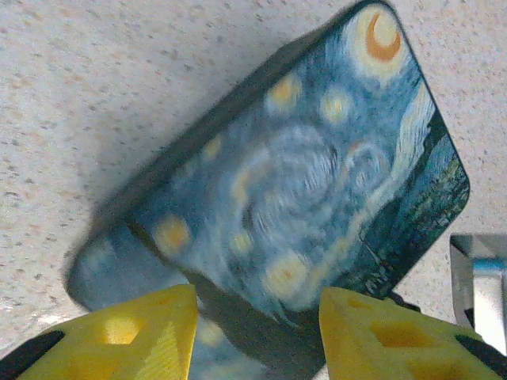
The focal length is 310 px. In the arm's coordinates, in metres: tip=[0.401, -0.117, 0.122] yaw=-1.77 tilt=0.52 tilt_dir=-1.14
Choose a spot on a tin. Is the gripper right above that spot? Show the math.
Tin: at (302, 181)
Where the gripper would land: (222, 260)
Offset right in the image ≈ 0.035 m
Offset up in the image ≈ 0.030 m
Image right, in the arm's axes = (cos(yaw), sin(yaw)) = (cos(-1.77), sin(-1.77)) = (-0.198, -0.980)
Image up, in the arm's axes = (-sin(yaw), cos(yaw)) = (0.980, -0.198)
Move = offset right * image right + offset up * image up = 0.035 * (-0.198, -0.980) + 0.030 * (0.980, -0.198) = (0.022, -0.040) m
Target = tip + move = (0.401, -0.117) + (0.022, -0.040) = (0.423, -0.157) m
Length of the move = sqrt(0.022^2 + (-0.040)^2) = 0.046 m
Lined up (within 0.02 m)? 0.046 >= 0.02, so no
